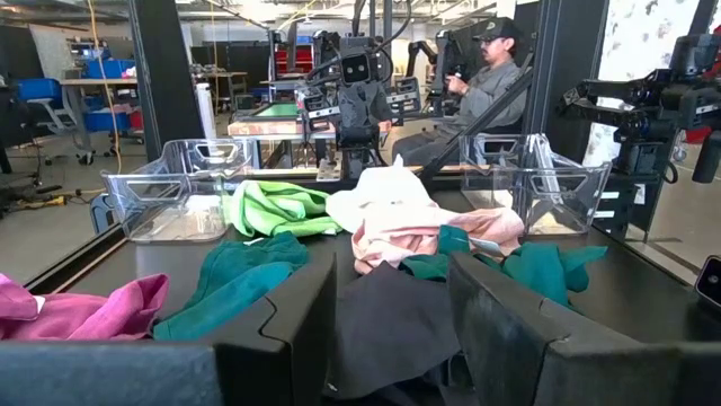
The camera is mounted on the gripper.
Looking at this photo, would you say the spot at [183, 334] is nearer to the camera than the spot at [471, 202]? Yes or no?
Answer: yes
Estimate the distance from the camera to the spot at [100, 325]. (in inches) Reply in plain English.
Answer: It's about 11.6 inches away.
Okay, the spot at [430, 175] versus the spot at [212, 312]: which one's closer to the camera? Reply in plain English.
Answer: The spot at [212, 312], it seems.
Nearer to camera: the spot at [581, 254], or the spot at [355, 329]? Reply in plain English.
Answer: It's the spot at [355, 329].
